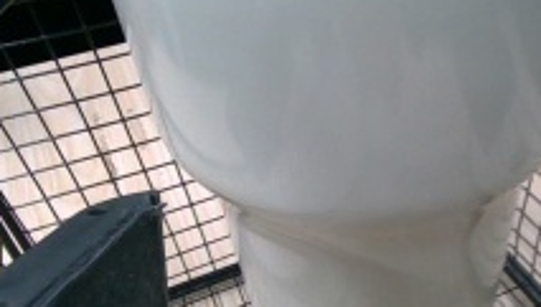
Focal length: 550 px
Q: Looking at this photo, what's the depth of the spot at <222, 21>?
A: 79 mm.
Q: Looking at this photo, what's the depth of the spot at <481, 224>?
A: 111 mm.
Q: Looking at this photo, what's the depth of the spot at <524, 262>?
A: 261 mm.
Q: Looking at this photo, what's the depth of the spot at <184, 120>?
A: 99 mm.
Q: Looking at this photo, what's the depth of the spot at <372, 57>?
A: 75 mm.
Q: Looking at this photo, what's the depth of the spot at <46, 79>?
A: 484 mm.
